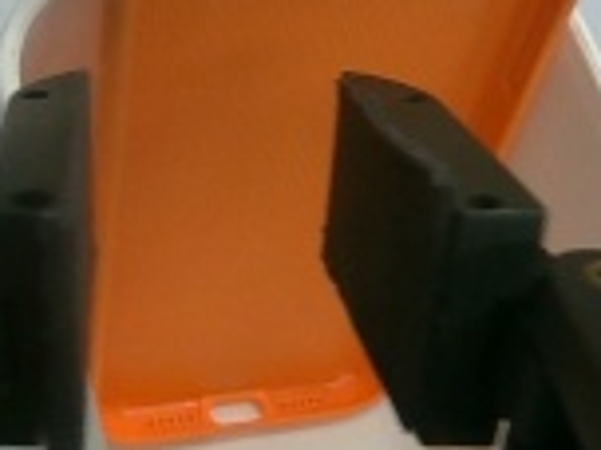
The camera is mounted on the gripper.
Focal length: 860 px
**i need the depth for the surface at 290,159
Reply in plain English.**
The camera's distance to the surface at 290,159 comes out to 15.4cm.

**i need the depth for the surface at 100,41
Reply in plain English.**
The camera's distance to the surface at 100,41 comes out to 12.3cm.

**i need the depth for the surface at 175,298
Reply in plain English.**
The camera's distance to the surface at 175,298 comes out to 17.0cm.

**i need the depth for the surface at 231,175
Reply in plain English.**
The camera's distance to the surface at 231,175 comes out to 15.2cm.

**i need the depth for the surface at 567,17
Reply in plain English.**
The camera's distance to the surface at 567,17 comes out to 14.5cm.

